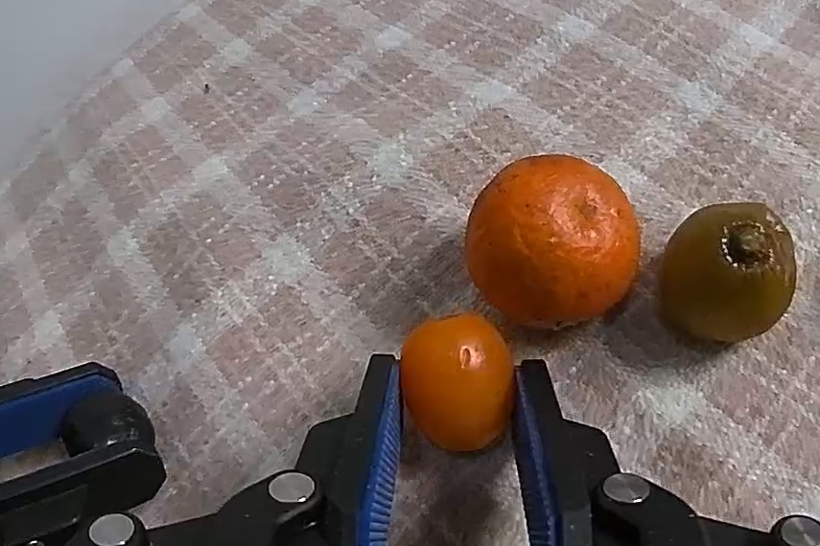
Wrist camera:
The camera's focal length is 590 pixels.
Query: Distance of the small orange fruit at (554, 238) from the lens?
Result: 4.6 inches
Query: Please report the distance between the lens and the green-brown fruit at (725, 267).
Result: 4.4 inches
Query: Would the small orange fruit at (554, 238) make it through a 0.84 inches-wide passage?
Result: no
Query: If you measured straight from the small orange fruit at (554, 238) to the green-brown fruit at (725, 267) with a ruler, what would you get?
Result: 1.4 inches
